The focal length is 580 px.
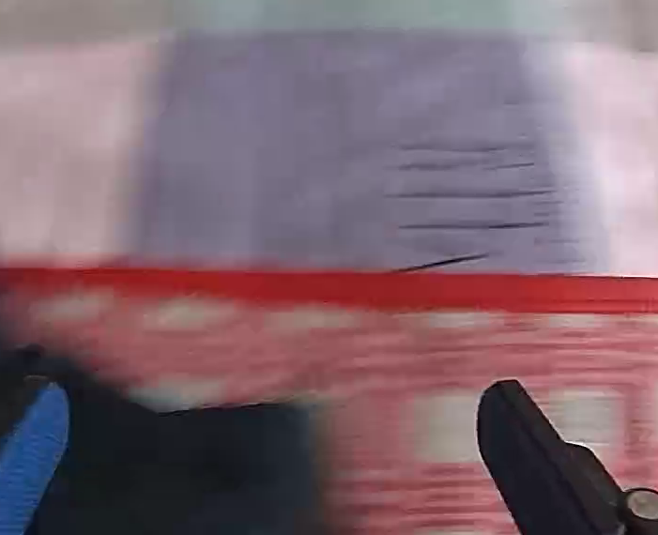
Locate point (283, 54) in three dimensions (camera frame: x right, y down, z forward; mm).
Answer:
(-35, -165, 427)

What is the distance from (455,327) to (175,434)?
6.84 inches

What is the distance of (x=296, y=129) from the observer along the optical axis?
0.399m

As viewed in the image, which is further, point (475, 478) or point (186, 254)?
point (186, 254)

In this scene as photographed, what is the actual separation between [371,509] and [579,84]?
0.347 meters

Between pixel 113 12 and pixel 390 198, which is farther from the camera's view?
pixel 113 12

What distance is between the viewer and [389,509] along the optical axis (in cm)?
29.9

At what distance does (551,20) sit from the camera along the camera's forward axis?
43.9 cm

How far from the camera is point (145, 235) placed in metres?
0.373

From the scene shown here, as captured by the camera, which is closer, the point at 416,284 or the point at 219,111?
the point at 416,284

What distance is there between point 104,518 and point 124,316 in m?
0.133

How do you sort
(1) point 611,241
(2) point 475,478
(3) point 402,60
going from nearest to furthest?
1. (2) point 475,478
2. (1) point 611,241
3. (3) point 402,60

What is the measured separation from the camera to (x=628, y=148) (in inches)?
15.35

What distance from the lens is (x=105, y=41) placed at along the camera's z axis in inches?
17.50

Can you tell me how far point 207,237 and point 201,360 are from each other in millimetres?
82

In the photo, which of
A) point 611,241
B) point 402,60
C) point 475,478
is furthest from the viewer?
point 402,60

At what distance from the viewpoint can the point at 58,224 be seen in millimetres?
379

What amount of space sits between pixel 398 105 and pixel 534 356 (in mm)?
199

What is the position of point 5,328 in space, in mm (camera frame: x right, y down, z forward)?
(-216, 45, 343)

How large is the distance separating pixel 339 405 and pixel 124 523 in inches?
5.36

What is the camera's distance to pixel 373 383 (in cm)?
32.8

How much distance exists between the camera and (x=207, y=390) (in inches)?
13.00

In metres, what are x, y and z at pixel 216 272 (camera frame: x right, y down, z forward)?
(-0.071, 0.004, 0.360)
